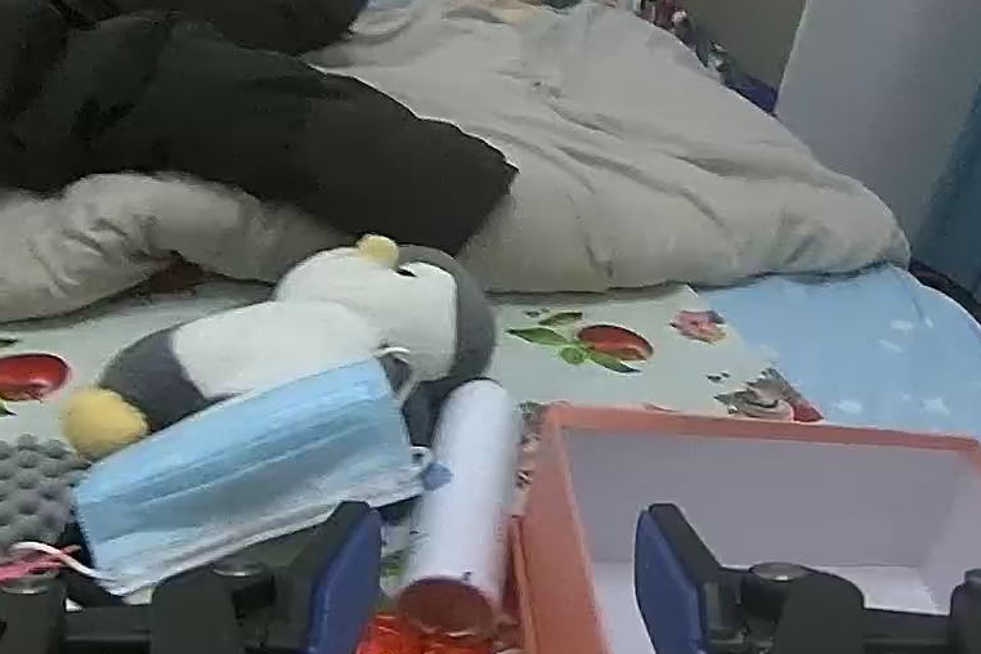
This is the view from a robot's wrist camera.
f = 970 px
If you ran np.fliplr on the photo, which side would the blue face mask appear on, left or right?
right
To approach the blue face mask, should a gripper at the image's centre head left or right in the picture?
left
